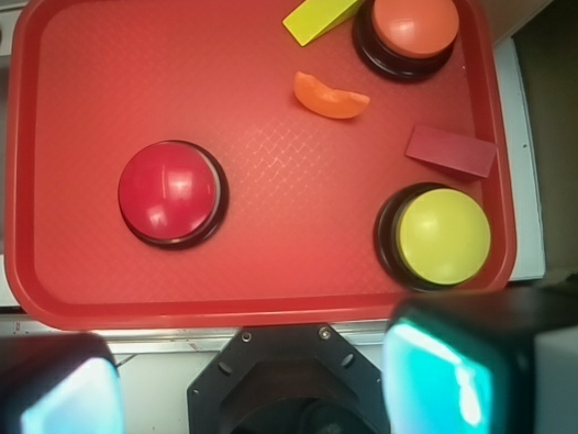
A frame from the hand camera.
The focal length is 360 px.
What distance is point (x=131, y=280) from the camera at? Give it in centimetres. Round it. 28
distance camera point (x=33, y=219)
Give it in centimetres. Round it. 27
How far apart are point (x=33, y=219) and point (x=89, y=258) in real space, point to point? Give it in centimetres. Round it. 6
